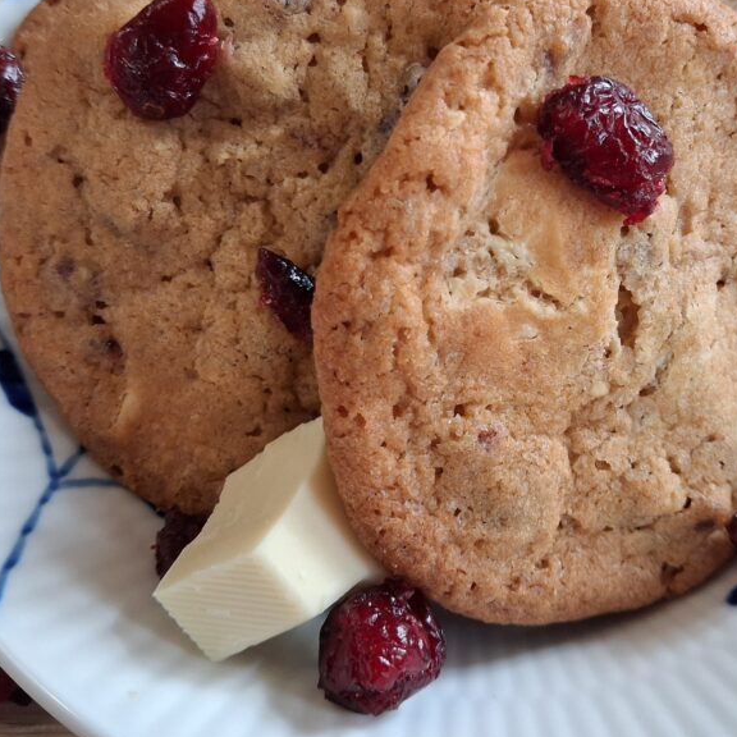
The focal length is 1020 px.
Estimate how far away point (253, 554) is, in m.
0.13
